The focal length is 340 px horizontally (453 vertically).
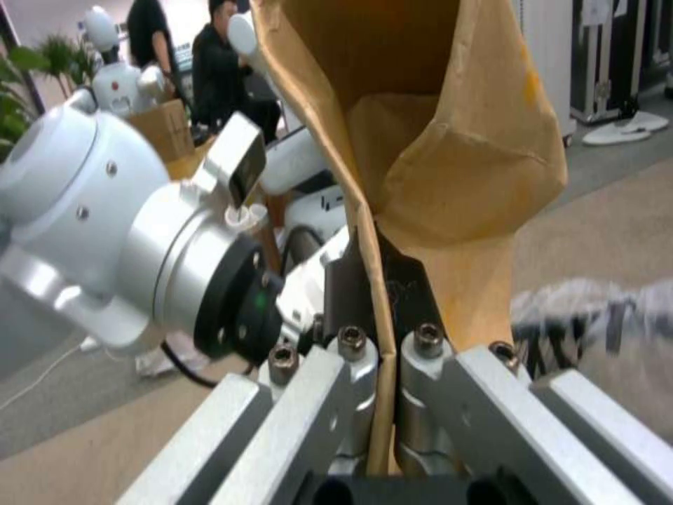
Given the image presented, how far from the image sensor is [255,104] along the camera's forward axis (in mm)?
2528

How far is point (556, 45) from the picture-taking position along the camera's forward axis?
1.667m

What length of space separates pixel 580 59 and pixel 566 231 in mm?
1213

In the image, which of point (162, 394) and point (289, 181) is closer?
point (162, 394)

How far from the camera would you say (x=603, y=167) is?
1.532 m

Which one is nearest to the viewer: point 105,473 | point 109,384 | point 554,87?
point 105,473

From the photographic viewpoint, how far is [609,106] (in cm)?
192.8

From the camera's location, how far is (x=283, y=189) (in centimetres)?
135.6

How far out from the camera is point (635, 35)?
182.4 cm

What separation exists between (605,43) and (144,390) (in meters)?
2.532

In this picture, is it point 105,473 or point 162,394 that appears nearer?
point 105,473

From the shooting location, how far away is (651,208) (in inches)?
46.50

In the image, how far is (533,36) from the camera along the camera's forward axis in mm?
1636

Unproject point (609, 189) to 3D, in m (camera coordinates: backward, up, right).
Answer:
(-1.364, 0.189, 1.096)

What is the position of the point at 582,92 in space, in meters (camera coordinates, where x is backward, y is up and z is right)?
(-1.980, 0.699, 1.431)

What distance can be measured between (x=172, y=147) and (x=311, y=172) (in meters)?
0.509

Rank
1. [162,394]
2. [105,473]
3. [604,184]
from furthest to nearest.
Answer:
[604,184] → [162,394] → [105,473]

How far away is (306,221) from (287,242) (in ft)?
0.479

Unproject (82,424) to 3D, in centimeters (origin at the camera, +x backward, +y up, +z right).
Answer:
(-107.7, -41.1, -80.9)

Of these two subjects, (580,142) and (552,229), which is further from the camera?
(580,142)

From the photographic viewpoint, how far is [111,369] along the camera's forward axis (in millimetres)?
1311

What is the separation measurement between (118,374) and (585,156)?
2199 millimetres

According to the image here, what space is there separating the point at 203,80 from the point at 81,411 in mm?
1940
